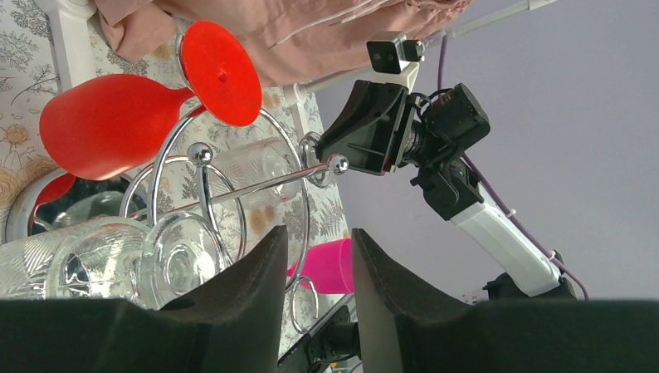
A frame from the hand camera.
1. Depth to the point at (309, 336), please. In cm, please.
Around 68.9 cm.
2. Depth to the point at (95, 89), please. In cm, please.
Around 27.2 cm.
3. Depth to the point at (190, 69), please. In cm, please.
Around 22.0 cm.
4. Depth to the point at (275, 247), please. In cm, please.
Around 11.5 cm.
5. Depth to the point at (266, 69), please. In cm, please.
Around 64.9 cm.
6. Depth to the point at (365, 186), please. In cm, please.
Around 101.7 cm.
